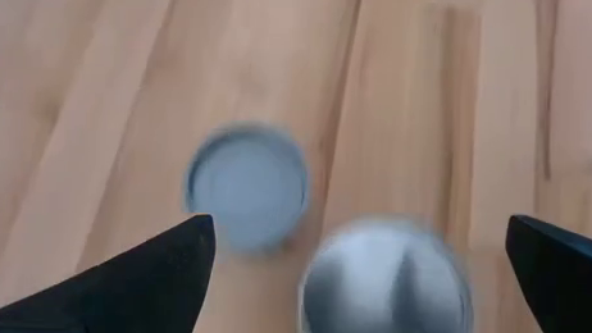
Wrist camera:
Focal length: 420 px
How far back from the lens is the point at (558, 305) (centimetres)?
8.3
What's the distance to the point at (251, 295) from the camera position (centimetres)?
24.8
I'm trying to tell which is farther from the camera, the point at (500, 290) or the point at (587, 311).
point at (500, 290)
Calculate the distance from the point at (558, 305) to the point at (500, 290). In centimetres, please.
18.1
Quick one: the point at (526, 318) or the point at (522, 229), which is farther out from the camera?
point at (526, 318)
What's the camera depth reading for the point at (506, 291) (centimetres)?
24.4
